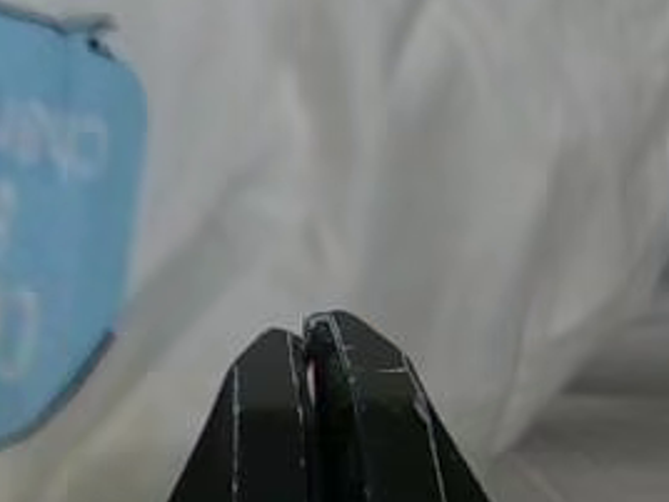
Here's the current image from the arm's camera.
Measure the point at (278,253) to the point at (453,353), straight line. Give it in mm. ~40mm
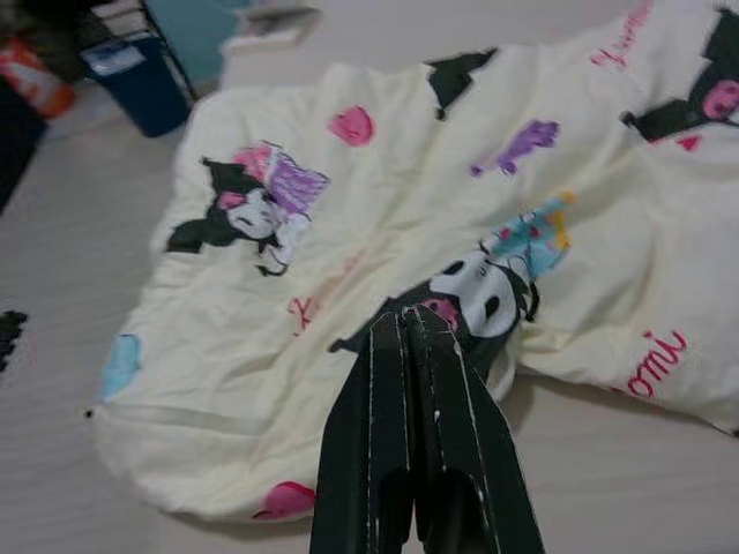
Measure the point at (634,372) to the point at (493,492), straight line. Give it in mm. ~411mm
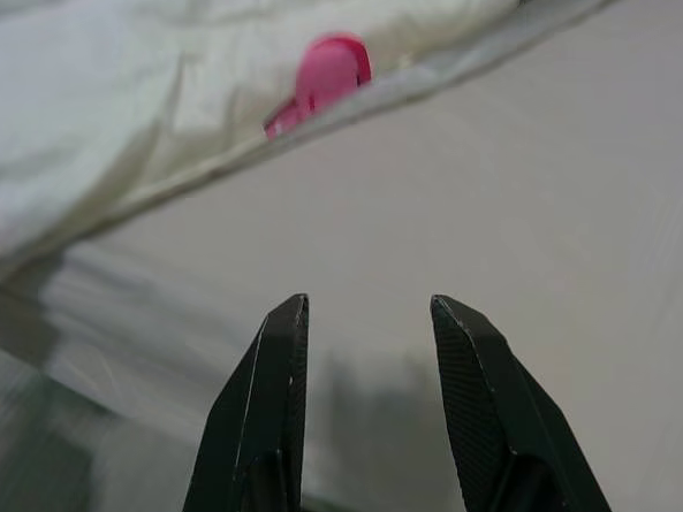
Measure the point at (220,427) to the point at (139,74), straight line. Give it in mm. ~198mm
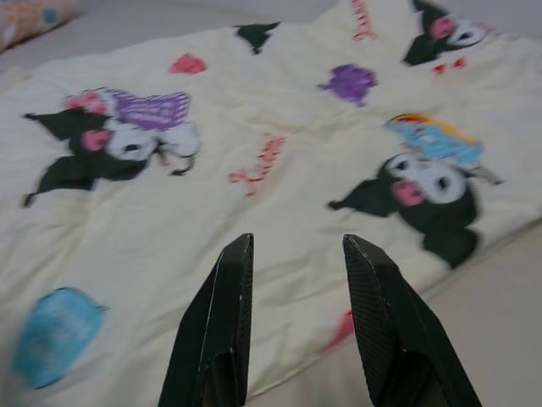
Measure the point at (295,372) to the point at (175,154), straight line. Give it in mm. ~317mm
